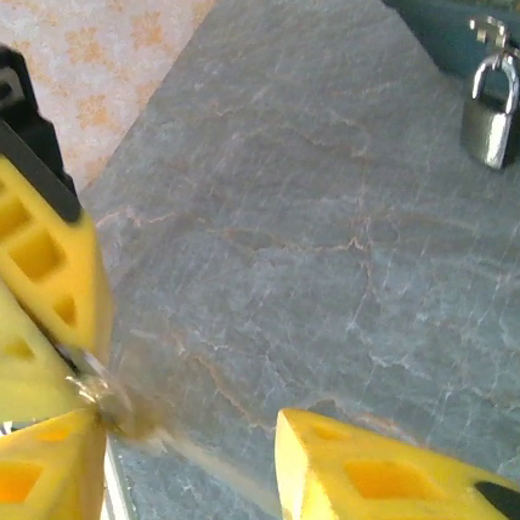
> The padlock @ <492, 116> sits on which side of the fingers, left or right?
right
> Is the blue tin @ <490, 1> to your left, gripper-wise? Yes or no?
No.
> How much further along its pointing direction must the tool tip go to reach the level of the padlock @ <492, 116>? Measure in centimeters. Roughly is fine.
16
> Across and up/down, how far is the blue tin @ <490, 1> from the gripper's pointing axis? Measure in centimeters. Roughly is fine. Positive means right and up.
(12, 8)
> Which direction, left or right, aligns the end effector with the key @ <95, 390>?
left
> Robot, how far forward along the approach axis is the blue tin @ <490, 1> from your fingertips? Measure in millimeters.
150
